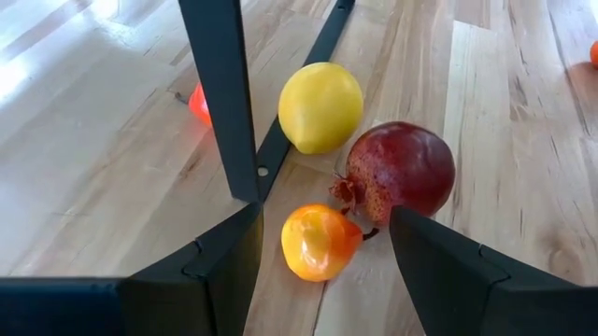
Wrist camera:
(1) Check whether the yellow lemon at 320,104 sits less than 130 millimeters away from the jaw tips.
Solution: yes
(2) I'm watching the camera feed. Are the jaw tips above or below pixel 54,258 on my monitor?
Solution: above
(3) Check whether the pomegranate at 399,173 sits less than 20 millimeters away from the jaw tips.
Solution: no
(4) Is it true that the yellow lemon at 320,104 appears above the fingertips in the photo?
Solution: yes
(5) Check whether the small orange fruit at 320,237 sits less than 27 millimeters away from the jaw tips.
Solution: yes
